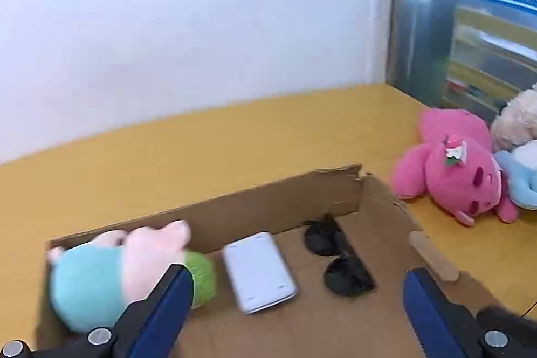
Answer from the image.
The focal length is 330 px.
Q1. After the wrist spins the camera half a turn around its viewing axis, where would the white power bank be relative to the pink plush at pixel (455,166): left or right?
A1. right

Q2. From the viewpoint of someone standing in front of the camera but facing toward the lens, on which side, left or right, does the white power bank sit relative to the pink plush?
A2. right

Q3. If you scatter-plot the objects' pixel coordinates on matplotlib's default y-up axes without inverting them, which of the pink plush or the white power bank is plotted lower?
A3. the pink plush

